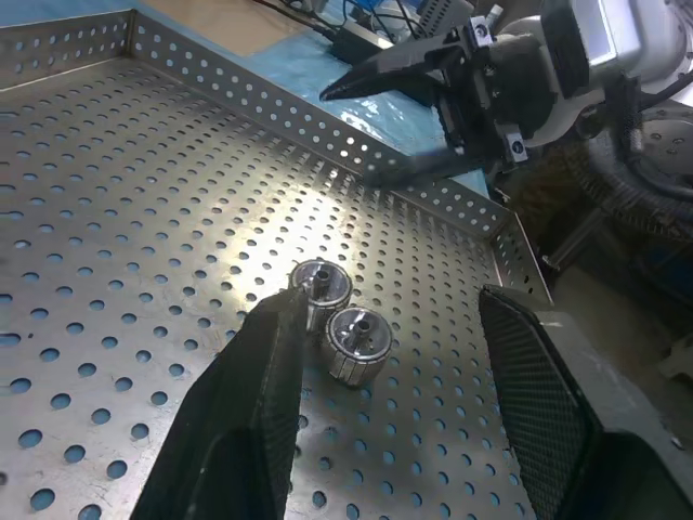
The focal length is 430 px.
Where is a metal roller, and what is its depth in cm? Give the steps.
Location: (357, 341)
Edge pixels: (338, 378), (372, 311)
Span in pixels = sqrt((372 - 338)^2 + (378 - 311)^2) = 75 px
Actual span ≈ 3.9 cm
Depth = focal length * actual span / span in pixels = 430 * 3.9 / 75 = 22.4 cm
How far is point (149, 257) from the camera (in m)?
0.22
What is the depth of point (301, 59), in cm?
60.1
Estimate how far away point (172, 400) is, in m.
0.17
